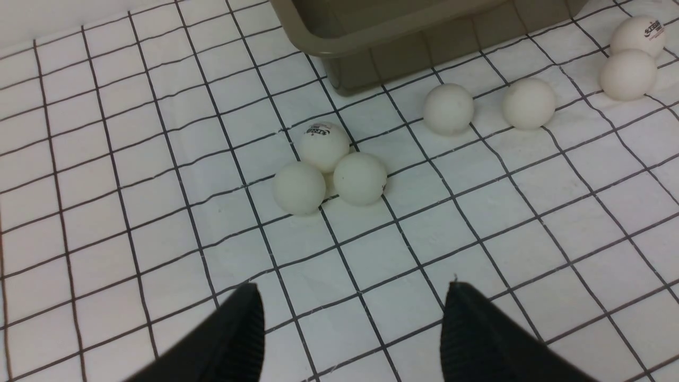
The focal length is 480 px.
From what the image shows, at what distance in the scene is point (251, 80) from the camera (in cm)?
43.6

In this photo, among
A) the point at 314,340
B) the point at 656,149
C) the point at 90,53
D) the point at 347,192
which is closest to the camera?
the point at 314,340

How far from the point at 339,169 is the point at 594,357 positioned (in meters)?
0.208

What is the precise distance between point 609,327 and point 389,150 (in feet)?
0.649

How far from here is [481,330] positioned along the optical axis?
3.54 inches

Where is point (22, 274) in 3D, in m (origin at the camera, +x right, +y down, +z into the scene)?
(-0.236, 0.057, 0.355)

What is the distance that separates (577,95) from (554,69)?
0.032m

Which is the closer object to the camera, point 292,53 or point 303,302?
point 303,302

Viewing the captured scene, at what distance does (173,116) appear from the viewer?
1.378 ft

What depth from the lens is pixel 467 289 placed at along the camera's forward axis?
0.109 m

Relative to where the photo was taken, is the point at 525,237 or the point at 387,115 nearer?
the point at 525,237

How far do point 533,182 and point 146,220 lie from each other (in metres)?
0.299

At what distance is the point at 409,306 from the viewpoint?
32.8 centimetres

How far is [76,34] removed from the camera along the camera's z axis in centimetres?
47.6

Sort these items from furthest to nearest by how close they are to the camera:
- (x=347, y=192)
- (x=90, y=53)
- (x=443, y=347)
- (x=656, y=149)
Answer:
(x=90, y=53)
(x=656, y=149)
(x=347, y=192)
(x=443, y=347)

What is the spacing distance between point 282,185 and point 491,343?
0.891 ft

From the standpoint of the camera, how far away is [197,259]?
0.353 metres

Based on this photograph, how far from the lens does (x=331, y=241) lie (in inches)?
13.94

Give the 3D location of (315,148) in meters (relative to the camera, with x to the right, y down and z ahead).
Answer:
(-0.019, -0.037, 0.354)

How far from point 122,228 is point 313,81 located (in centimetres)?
20.2

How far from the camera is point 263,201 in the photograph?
373mm

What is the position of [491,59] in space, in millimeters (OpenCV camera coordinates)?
(134, -124, 430)

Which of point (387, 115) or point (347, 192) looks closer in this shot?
point (347, 192)
